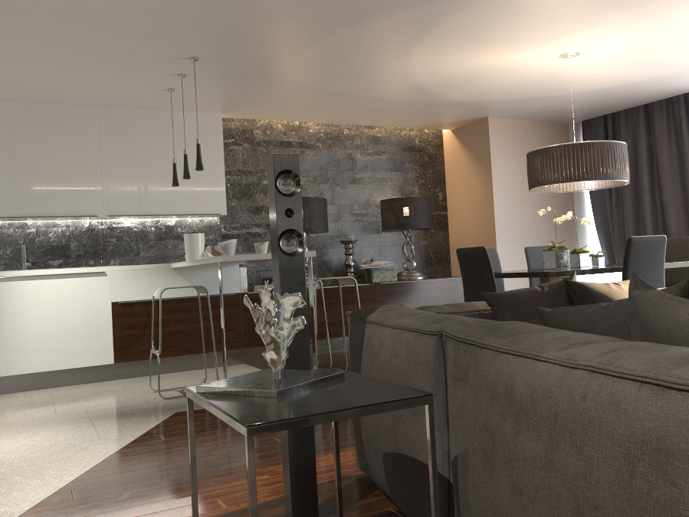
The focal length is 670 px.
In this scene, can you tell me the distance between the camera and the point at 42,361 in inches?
232

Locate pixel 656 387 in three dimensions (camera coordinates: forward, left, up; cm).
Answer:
(104, -50, -21)

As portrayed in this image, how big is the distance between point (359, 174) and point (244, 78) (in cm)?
250

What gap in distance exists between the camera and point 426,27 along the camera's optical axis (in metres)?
4.59

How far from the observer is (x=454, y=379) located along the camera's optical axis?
1.77 meters

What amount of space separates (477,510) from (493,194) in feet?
20.5

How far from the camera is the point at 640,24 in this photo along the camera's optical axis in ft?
15.2

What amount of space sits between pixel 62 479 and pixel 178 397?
6.13 feet

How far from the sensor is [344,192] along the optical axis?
25.8ft

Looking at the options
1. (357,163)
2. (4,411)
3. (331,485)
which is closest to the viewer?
(331,485)

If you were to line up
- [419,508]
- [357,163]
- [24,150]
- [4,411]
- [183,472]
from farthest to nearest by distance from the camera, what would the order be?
1. [357,163]
2. [24,150]
3. [4,411]
4. [183,472]
5. [419,508]

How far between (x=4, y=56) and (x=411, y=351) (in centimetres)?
423

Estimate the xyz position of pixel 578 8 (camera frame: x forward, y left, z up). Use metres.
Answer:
(4.30, -1.55, 1.66)

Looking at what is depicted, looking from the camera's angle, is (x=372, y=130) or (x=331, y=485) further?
(x=372, y=130)

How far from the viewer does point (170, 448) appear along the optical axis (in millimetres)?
3579

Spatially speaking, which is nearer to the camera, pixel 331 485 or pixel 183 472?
pixel 331 485

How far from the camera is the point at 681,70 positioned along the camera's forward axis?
591cm

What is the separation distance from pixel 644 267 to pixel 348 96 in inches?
130

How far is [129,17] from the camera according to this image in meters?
4.28

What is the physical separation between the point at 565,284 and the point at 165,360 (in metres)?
4.43

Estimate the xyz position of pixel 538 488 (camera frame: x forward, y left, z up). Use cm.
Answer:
(131, -38, -45)

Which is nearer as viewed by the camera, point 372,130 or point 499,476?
point 499,476

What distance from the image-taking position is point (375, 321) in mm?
2554
